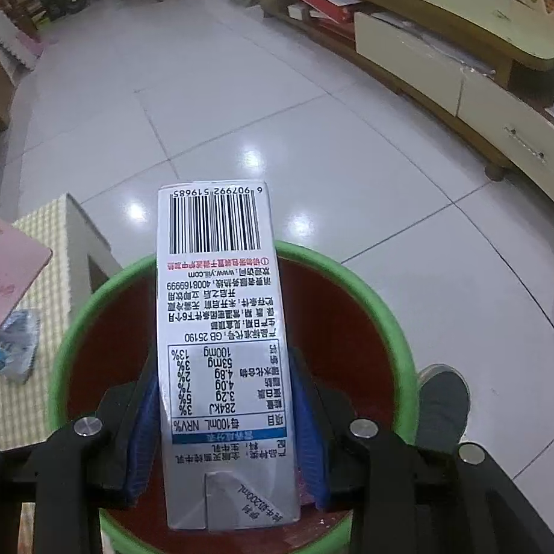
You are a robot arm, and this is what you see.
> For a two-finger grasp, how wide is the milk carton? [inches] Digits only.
1.5
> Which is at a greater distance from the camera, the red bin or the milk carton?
red bin
